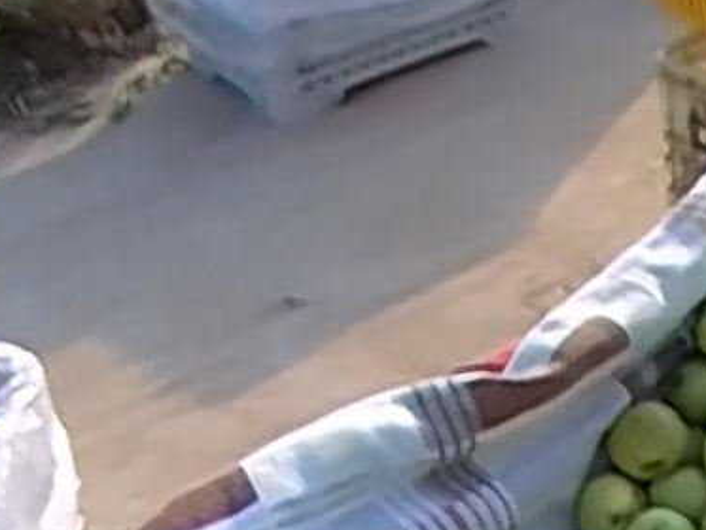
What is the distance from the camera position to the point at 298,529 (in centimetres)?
58.8

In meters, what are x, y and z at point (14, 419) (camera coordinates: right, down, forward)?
(-0.217, 0.099, 0.980)

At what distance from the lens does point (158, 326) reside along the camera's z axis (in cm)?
142.0

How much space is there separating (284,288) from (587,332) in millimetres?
843

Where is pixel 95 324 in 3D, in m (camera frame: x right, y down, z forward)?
(-0.238, 0.055, 1.412)

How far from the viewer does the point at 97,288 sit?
56.61 inches

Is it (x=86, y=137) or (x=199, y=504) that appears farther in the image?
(x=86, y=137)

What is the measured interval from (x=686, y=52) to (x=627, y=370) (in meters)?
0.67

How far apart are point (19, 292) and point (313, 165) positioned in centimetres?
36.2

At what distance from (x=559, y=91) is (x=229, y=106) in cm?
44.4

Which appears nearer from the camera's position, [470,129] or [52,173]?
[52,173]

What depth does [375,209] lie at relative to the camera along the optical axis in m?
1.56

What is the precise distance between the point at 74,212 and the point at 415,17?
0.52 meters

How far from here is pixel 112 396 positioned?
1351mm

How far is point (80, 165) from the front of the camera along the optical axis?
1560 mm

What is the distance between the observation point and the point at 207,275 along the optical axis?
1.46m

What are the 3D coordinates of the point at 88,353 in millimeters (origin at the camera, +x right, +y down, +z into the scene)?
(-240, 80, 1384)

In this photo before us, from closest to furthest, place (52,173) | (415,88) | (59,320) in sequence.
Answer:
(59,320), (52,173), (415,88)

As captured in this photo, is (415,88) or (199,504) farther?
(415,88)

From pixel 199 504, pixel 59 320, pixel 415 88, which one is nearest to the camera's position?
pixel 199 504

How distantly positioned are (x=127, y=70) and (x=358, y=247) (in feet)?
1.66

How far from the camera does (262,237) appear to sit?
58.85 inches

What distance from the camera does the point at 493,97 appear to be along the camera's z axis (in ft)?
6.11
